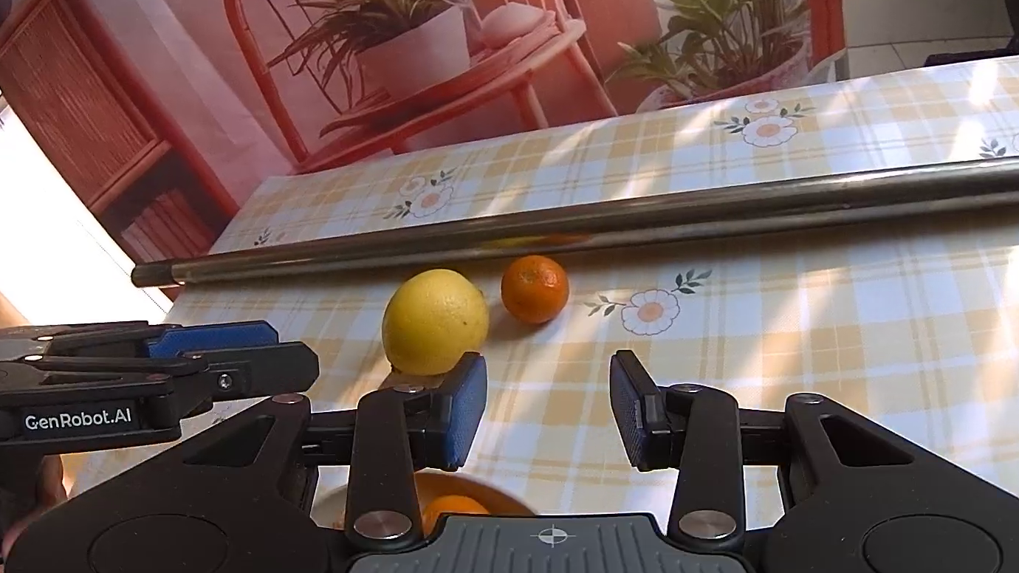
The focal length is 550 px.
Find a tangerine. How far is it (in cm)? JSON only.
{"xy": [536, 289], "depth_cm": 29.1}
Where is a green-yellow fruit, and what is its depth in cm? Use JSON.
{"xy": [438, 316], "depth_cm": 27.6}
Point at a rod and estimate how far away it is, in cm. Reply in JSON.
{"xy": [746, 213], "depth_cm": 27.9}
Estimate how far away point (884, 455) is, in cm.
6.6
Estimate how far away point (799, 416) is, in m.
0.080
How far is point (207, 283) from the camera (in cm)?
49.3
